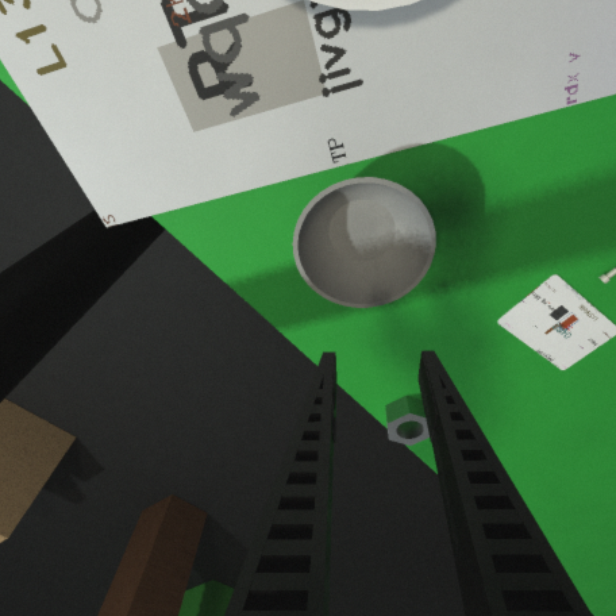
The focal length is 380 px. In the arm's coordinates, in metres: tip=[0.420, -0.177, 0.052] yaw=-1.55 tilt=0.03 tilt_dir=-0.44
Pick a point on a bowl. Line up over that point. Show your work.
Bowl: at (364, 242)
Going straight down, the gripper lands at: (361, 226)
Error right in the picture ≈ 0.002 m
Error up in the picture ≈ -0.012 m
Picture right, in the arm's axes = (cos(yaw), sin(yaw)) = (cos(-1.55), sin(-1.55)) = (0.021, -1.000)
Picture up, in the arm's axes = (-sin(yaw), cos(yaw)) = (1.000, 0.021)
Move = error right × picture right + error up × picture up = 0.002 × (0.021, -1.000) + (-0.012) × (1.000, 0.021) = (-0.012, -0.002) m
Target = tip + move = (0.420, -0.177) + (-0.012, -0.002) = (0.408, -0.179) m
Distance to move = √((-0.012)² + (-0.002)²) = 0.012 m
Already lined up (within 0.02 m)? 0.012 < 0.02, so yes
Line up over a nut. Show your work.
Nut: at (403, 414)
Going straight down, the gripper lands at: (361, 226)
Error right in the picture ≈ 0.037 m
Error up in the picture ≈ -0.166 m
Picture right, in the arm's axes = (cos(yaw), sin(yaw)) = (cos(-1.55), sin(-1.55)) = (0.021, -1.000)
Picture up, in the arm's axes = (-sin(yaw), cos(yaw)) = (1.000, 0.021)
Move = error right × picture right + error up × picture up = 0.037 × (0.021, -1.000) + (-0.166) × (1.000, 0.021) = (-0.165, -0.040) m
Target = tip + move = (0.420, -0.177) + (-0.165, -0.040) = (0.255, -0.217) m
Distance to move = √((-0.165)² + (-0.040)²) = 0.170 m
Already lined up (within 0.02 m)? 0.170 ≥ 0.02, so no
